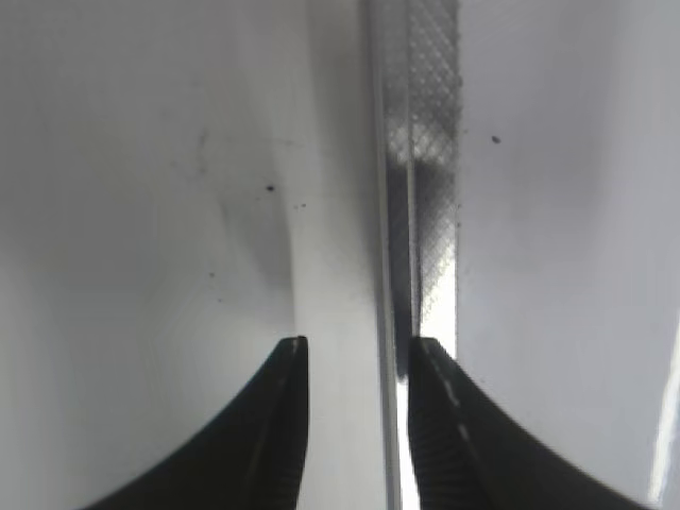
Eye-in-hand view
Operator: depth from camera for the white table @ (139,213)
In meters, please. Reply in plain English.
Robot: From where the picture was taken, the white table @ (139,213) is about 0.119m away.
Operator: What distance separates pixel (2,418) from the camera in meters? Reply in plain English.
Robot: Seen from the camera, pixel (2,418) lies at a depth of 0.137m.
Operator: What distance separates pixel (337,448) from the camera in meters? Reply in plain English.
Robot: From the viewpoint of this photo, pixel (337,448) is 0.145m away.
Operator: Tell me the distance between the camera and pixel (307,410). In meters, please. Reply in plain English.
Robot: The estimated depth of pixel (307,410) from the camera is 0.114m.
Operator: quick q: pixel (156,278) under 0.3m from the cam? Write 1 for yes and 0 for no.
Robot: 1
Operator: Between pixel (337,448) and the white table @ (139,213), how far is it in meters? Reply in plain English.
Robot: The actual distance between the white table @ (139,213) and pixel (337,448) is close to 0.082m.
